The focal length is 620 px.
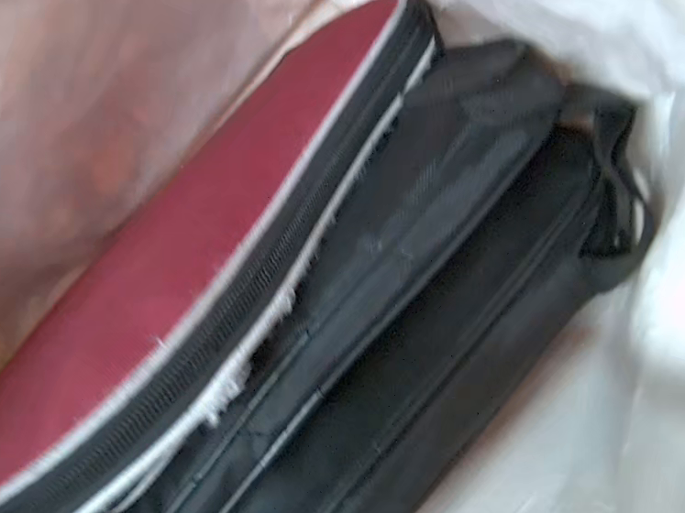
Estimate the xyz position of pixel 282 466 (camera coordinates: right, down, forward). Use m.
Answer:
(-0.020, 0.064, 0.198)

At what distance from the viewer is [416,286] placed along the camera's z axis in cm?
18.9

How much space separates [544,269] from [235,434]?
10.7 centimetres

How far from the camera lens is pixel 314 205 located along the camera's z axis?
18.5 centimetres

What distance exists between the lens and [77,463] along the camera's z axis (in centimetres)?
16.8

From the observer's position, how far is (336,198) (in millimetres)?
189

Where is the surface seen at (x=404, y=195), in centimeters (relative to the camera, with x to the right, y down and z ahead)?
(1.8, -1.7, 18.7)

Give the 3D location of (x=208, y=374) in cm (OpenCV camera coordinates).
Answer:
(-3.9, 3.2, 17.4)

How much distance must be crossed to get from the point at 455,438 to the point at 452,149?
8.8 centimetres

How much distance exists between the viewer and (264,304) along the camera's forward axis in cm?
17.9

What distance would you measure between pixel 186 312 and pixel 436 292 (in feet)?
0.25

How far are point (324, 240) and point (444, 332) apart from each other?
1.83 inches

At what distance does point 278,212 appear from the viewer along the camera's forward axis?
0.594ft

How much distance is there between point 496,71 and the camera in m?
0.20

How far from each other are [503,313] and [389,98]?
72 millimetres

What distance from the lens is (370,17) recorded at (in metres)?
0.21

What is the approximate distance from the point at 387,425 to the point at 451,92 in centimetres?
9.9

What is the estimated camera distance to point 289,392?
0.19 meters
